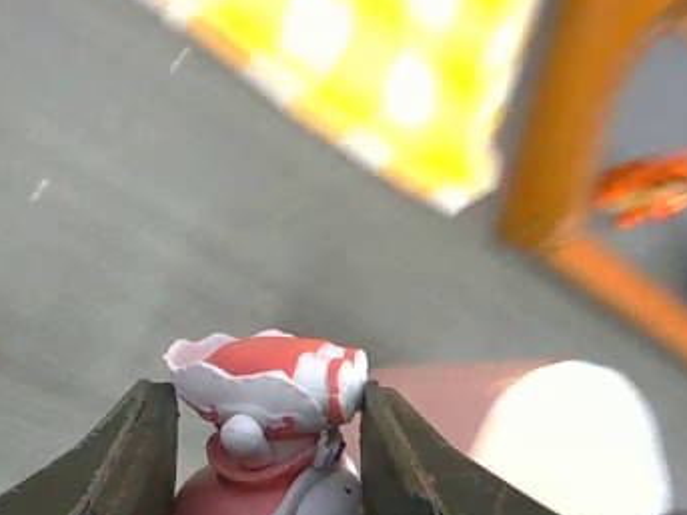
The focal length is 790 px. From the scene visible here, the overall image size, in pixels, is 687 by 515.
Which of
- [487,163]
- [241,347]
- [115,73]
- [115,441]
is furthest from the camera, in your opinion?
[487,163]

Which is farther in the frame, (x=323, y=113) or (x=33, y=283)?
(x=323, y=113)

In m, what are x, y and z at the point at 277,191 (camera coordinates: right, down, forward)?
(-0.025, -0.025, 0.300)

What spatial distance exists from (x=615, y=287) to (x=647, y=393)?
3.27 inches

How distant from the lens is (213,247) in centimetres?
28.2

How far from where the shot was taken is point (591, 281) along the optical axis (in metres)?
0.370

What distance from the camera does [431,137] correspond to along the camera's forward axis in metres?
0.334

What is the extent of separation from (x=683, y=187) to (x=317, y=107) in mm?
164

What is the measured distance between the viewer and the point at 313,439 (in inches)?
5.33

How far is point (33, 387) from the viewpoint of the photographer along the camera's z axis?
239 millimetres

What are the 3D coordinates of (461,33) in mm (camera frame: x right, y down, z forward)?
(51, -98, 358)

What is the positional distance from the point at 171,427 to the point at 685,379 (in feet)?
1.277

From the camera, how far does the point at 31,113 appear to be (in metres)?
0.248

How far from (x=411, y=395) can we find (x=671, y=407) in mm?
258

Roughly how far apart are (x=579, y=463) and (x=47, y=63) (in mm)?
205

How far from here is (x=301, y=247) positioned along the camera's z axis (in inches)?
11.97

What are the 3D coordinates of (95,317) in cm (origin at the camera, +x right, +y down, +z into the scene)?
(-8.2, 2.0, 25.3)

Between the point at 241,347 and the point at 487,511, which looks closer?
the point at 487,511

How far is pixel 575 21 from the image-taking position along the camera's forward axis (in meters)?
0.397

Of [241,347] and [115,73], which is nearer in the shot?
[241,347]

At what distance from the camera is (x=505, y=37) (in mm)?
376

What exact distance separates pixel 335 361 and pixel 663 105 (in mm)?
370

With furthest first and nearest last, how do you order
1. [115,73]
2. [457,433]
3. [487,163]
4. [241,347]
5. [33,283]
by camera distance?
1. [487,163]
2. [115,73]
3. [33,283]
4. [457,433]
5. [241,347]
